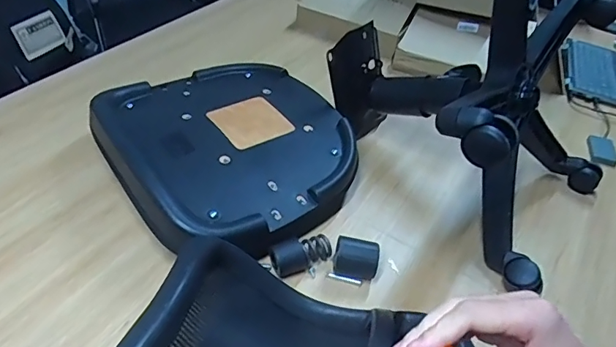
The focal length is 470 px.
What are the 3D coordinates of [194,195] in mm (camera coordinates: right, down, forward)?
(-174, 34, 728)

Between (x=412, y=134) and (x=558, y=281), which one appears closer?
(x=558, y=281)

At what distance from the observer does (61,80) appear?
1088 mm

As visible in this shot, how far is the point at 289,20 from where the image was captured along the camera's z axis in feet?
4.555

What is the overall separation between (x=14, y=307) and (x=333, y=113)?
60.9 cm

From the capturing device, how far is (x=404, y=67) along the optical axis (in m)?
1.236

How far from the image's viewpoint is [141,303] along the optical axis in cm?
67.6

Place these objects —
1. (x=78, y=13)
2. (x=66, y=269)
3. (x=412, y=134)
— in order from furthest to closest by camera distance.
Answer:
(x=78, y=13), (x=412, y=134), (x=66, y=269)

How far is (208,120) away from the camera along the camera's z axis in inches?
34.48

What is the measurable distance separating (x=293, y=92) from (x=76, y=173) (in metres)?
0.440

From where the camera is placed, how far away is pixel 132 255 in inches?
28.65

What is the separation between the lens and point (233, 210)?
28.71 inches

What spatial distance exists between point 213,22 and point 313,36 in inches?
12.09

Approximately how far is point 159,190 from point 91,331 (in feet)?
0.692

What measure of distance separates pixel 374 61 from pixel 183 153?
1.363 ft

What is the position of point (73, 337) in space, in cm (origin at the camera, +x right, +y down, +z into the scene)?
(-31.5, 22.0, 63.7)

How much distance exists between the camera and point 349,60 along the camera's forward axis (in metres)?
0.919

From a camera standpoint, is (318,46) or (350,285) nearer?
(350,285)

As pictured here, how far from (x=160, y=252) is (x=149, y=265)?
0.025m

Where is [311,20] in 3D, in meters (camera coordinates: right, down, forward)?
(0.009, -0.439, 1.365)

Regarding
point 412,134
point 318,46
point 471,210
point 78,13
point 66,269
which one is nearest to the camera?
point 66,269

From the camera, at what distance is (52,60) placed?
1.231m

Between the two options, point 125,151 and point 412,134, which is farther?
point 412,134
